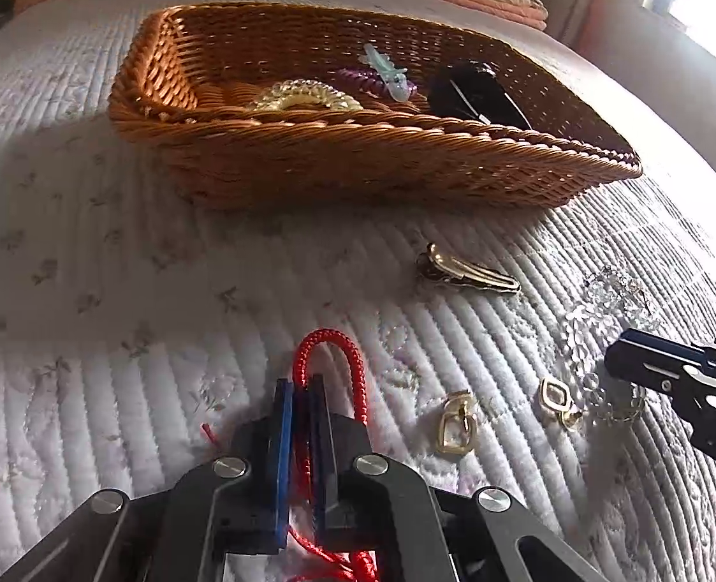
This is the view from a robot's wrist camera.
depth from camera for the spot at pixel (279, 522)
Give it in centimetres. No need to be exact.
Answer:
7 cm
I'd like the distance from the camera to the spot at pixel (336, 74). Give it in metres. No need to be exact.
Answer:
0.23 m
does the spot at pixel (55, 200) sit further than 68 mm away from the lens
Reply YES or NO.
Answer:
YES
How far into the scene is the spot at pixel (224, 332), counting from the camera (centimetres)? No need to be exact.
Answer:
13 cm
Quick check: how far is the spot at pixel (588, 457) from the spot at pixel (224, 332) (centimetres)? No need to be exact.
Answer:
16 cm
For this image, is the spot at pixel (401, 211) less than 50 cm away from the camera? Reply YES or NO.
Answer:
YES
